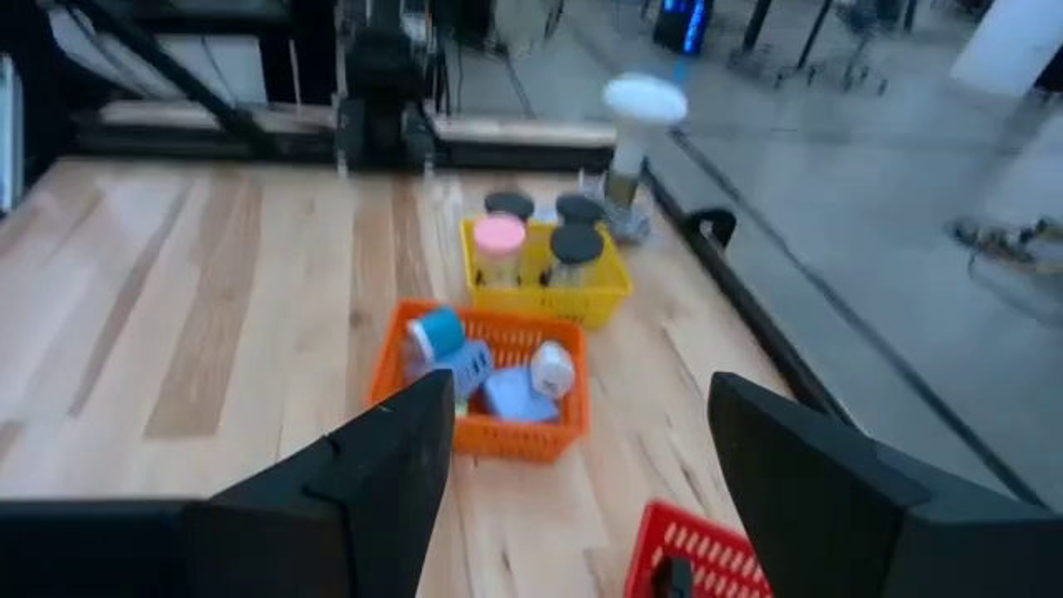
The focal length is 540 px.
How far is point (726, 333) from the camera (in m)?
0.564
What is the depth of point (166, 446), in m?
0.371
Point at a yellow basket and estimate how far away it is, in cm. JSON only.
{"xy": [585, 304], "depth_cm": 50.0}
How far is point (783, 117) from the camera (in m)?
3.948
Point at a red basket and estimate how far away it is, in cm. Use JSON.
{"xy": [676, 534], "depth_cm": 33.5}
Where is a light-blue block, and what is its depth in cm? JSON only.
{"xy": [470, 364], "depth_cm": 41.0}
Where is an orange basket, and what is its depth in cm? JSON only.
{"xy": [515, 333], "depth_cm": 46.0}
